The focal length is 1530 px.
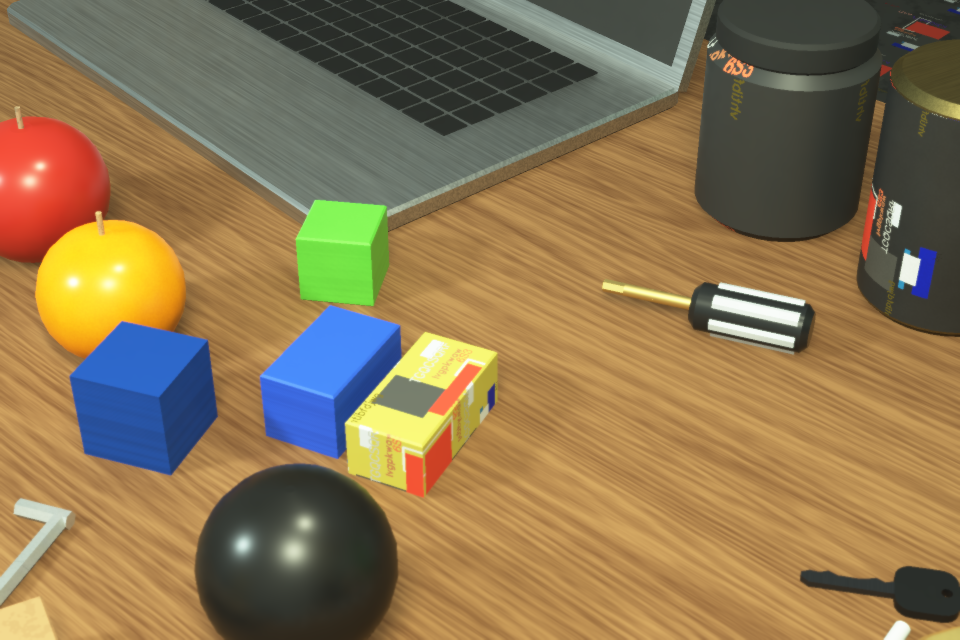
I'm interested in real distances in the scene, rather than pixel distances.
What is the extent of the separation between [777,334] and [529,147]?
193 mm

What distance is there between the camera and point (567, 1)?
885mm

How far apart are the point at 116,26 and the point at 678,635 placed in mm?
549

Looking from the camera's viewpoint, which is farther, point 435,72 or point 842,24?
point 435,72

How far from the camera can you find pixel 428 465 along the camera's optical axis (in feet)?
1.885

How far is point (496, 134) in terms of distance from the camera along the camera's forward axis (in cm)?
79.1

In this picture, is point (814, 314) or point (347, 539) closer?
point (347, 539)

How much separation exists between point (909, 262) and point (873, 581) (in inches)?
6.55

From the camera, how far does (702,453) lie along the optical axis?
0.601 m

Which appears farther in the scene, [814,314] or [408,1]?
[408,1]

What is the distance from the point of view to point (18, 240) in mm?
682

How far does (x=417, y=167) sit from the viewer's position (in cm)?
76.2

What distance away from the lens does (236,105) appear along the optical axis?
81.7cm

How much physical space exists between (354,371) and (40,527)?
5.14 inches

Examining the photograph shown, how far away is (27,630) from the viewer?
0.494 metres

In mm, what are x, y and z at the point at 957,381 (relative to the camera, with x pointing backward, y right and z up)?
(-639, 200, -26)

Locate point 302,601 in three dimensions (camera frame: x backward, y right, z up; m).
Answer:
(-0.471, -0.055, -0.087)
